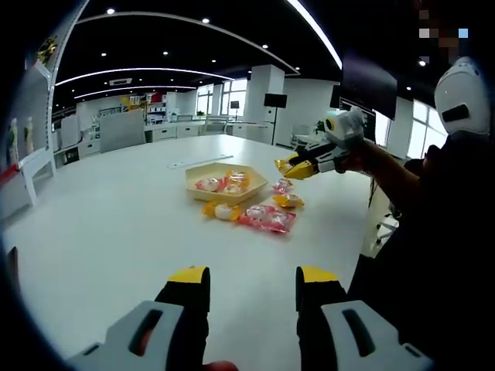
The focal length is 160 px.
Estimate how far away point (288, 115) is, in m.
4.863
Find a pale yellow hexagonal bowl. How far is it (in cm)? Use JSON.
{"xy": [217, 169], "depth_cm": 48.5}
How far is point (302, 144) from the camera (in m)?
2.538
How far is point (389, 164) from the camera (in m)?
0.260
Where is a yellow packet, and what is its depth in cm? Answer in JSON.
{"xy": [219, 210], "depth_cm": 28.9}
